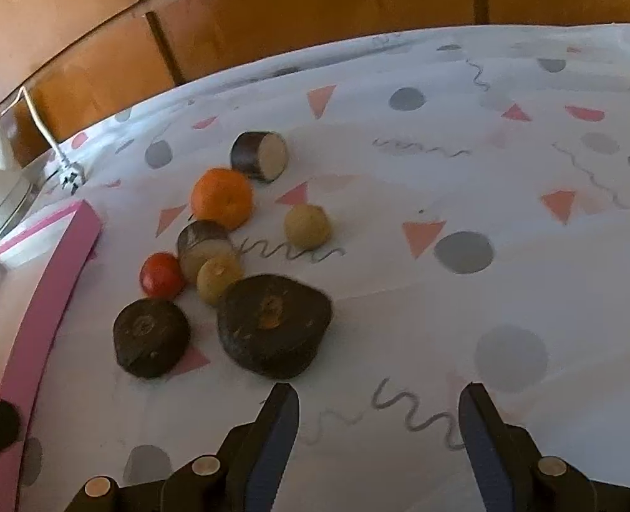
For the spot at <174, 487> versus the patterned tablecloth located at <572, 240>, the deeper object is the patterned tablecloth located at <572, 240>.
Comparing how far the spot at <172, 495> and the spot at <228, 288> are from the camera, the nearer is the spot at <172, 495>.
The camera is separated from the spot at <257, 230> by 240 millimetres.
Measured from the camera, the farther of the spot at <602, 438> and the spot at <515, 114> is the spot at <515, 114>.
